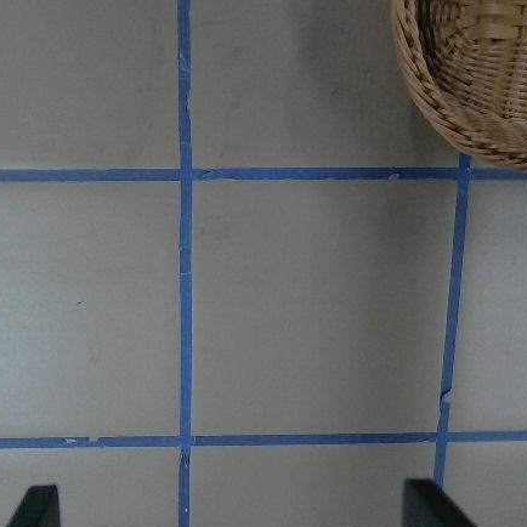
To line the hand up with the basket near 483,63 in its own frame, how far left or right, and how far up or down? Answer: The gripper should go 22.5 cm to the right and 20.7 cm up.
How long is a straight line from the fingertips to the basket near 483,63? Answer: Distance is 43.9 cm.
